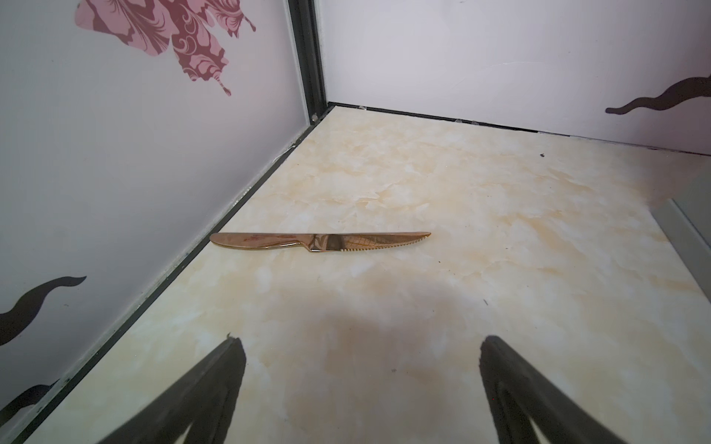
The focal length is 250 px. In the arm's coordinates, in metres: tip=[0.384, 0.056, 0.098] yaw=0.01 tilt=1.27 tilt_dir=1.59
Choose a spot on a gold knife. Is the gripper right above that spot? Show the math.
Gold knife: at (248, 241)
Where the gripper would land: (362, 407)
Offset right in the image ≈ -0.111 m
Offset up in the image ≈ 0.127 m
Image right, in the arm's axes = (cos(yaw), sin(yaw)) = (cos(0.01), sin(0.01)) = (1.000, 0.010)
Image up, in the arm's axes = (-sin(yaw), cos(yaw)) = (-0.010, 1.000)
Move = offset right × image right + offset up × image up = -0.111 × (1.000, 0.010) + 0.127 × (-0.010, 1.000) = (-0.112, 0.126) m
Target = tip + move = (0.384, 0.056) + (-0.112, 0.126) = (0.272, 0.182) m
Distance to move = √((-0.112)² + 0.126²) = 0.169 m
Lined up (within 0.02 m)? 0.169 ≥ 0.02, so no
